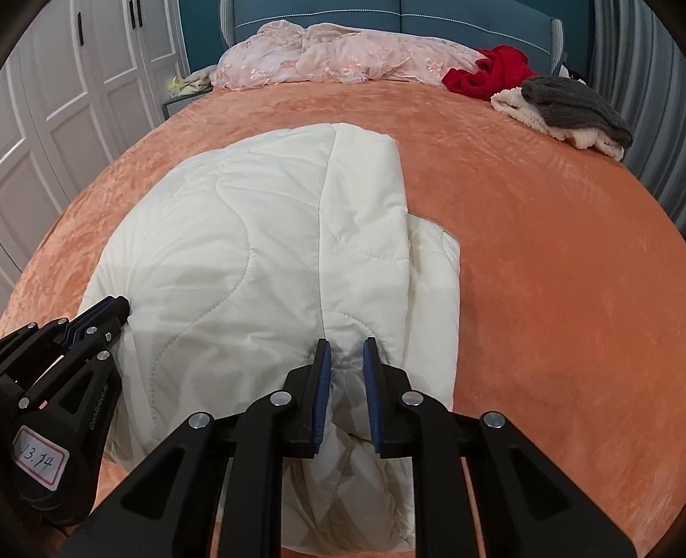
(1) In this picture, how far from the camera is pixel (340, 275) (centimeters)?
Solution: Approx. 13 cm.
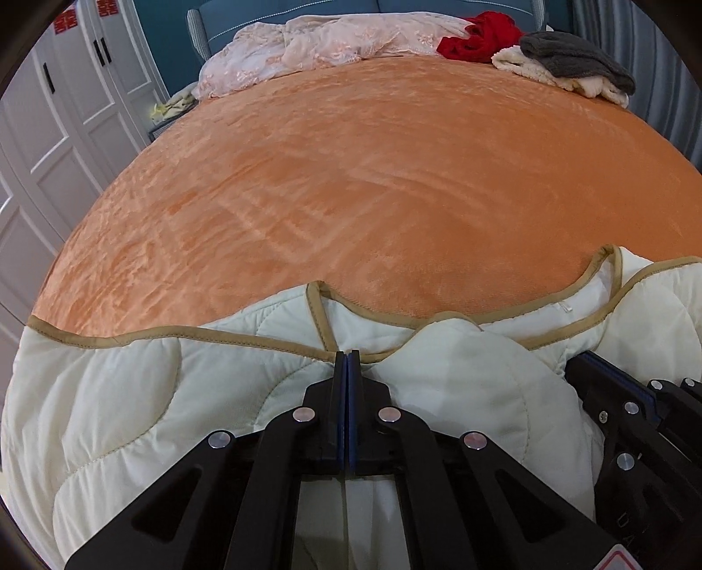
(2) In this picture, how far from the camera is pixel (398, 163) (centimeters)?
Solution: Approx. 20 cm.
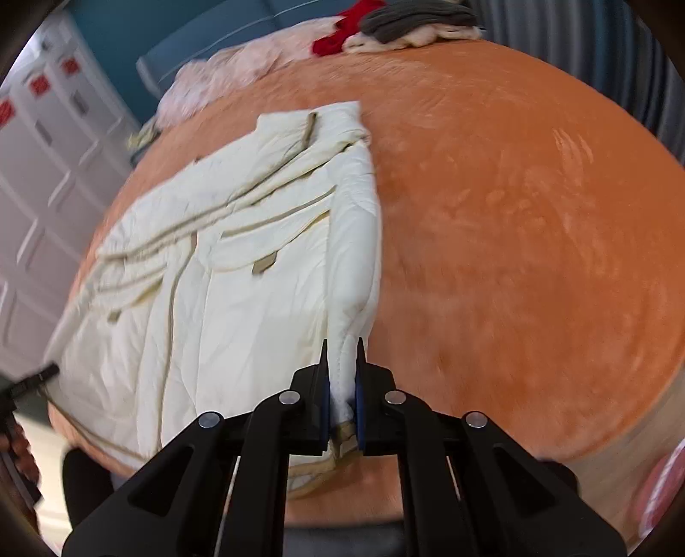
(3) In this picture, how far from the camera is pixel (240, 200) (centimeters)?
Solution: Approx. 30 cm.
